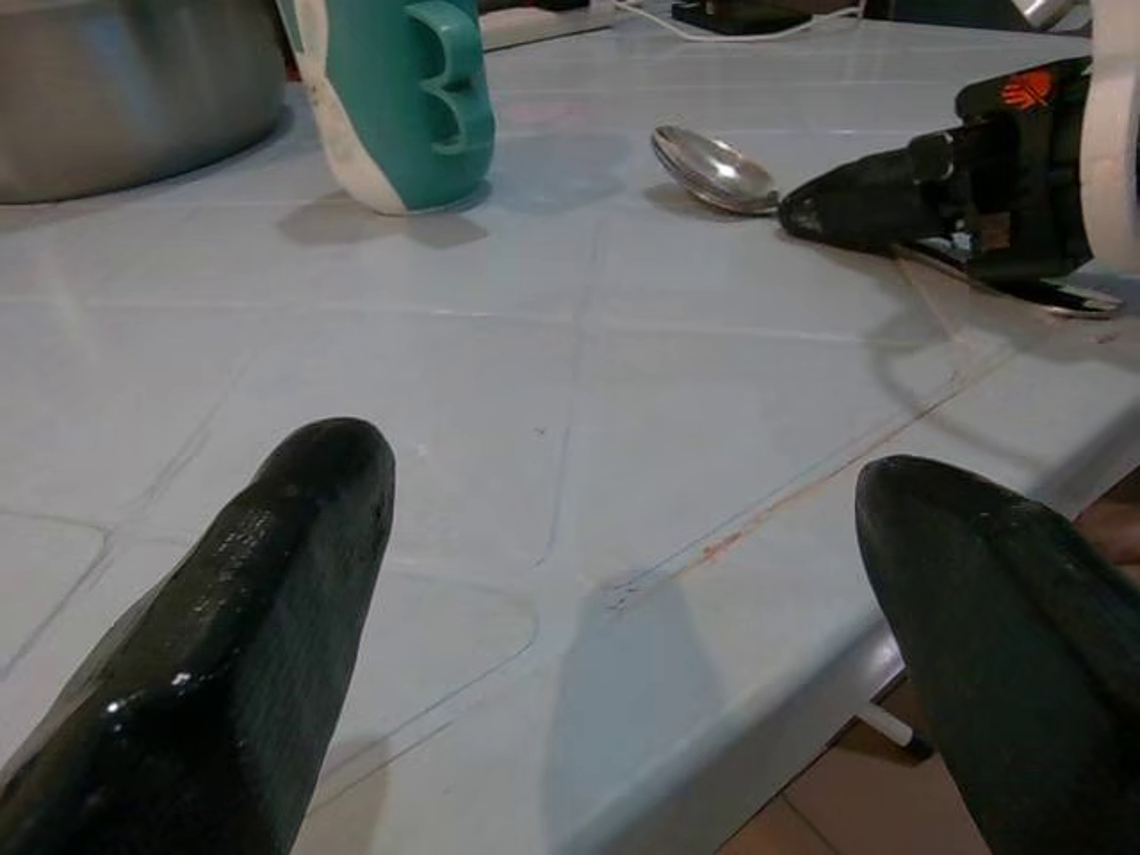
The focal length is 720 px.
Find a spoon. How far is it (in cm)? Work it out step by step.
Pixel: (722, 177)
Edge pixels: (700, 200), (728, 146)
Size in pixels = √((728 − 700)² + (200 − 146)²) = 61 px
Real size ≈ 2.7 cm
Depth = focal length × real size ÷ size in pixels = 720 × 2.7 ÷ 61 = 31.9 cm
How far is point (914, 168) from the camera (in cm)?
22.5
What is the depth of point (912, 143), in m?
0.225
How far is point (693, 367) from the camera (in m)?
0.211
